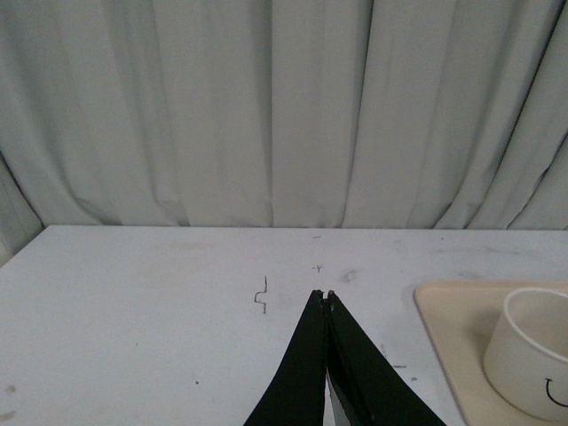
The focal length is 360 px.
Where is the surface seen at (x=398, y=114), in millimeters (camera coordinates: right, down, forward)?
(152, -136, 466)

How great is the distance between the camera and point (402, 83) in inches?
17.44

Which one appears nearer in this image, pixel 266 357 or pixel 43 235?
pixel 266 357

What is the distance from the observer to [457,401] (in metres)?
0.338

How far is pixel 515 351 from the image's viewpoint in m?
0.310

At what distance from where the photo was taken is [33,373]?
1.205 ft

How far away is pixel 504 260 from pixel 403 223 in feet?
0.516

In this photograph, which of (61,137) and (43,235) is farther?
(43,235)

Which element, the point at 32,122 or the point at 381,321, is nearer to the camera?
the point at 381,321

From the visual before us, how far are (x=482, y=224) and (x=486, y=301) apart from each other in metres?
0.182

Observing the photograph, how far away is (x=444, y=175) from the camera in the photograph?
0.535 meters

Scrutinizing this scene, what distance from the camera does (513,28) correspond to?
16.37 inches

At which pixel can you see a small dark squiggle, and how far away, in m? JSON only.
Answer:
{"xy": [265, 285], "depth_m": 0.484}

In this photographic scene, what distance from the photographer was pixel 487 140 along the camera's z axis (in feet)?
1.617

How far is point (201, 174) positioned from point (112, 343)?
0.255 metres

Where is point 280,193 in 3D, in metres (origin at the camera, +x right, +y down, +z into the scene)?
(-0.006, -0.039, 0.547)

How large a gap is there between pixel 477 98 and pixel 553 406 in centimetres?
36.3

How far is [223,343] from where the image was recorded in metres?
0.401
